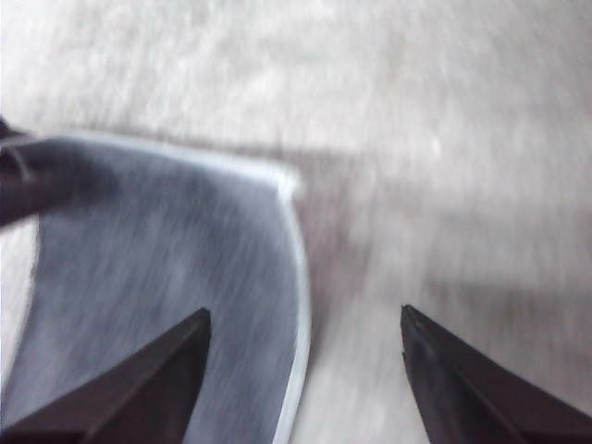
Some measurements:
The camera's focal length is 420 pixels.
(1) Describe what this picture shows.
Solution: A blurry close-up shows two dark gripper fingers above a mottled grey surface, with a dark grey, pale-edged item on the left and a dark purplish object at the left edge.
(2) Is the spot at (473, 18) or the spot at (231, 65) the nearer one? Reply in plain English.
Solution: Of the spot at (473, 18) and the spot at (231, 65), the shallower in depth is the spot at (473, 18).
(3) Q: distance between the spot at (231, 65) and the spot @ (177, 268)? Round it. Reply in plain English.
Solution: The vector from the spot at (231, 65) to the spot @ (177, 268) has a length of 11 centimeters.
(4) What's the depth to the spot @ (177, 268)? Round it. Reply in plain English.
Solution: The spot @ (177, 268) is at a depth of 21 centimeters.
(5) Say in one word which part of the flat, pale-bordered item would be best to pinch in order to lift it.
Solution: Corner
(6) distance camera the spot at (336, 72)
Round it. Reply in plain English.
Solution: The scene depth at the spot at (336, 72) is 18 centimeters.
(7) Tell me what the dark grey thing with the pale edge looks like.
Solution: It looks like a piece of dark grey cloth with a light border.
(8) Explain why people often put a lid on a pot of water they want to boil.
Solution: A lid traps heat and steam, so the water boils sooner.
